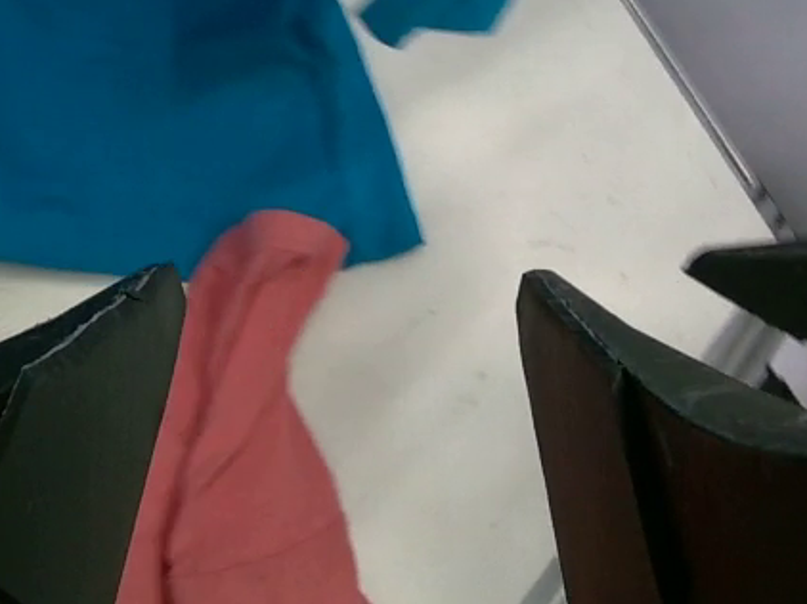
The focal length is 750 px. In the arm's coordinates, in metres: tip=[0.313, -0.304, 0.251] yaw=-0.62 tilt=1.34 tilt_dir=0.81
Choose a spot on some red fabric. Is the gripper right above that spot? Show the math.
Red fabric: pixel (241, 559)
Going straight down, the gripper lands at: (100, 417)
Error right in the picture ~ 0.064 m
Error up in the picture ~ -0.057 m
Picture right, in the arm's axes = (cos(yaw), sin(yaw)) = (cos(-0.62), sin(-0.62)) = (0.814, -0.581)
Picture up, in the arm's axes = (-sin(yaw), cos(yaw)) = (0.581, 0.814)
Move = error right * picture right + error up * picture up = 0.064 * (0.814, -0.581) + (-0.057) * (0.581, 0.814) = (0.019, -0.084) m
New position = tip + move = (0.313, -0.304) + (0.019, -0.084) = (0.332, -0.388) m
Length of the move = sqrt(0.019**2 + (-0.084)**2) = 0.086 m
Lined up (within 0.02 m)? 0.086 >= 0.02, so no
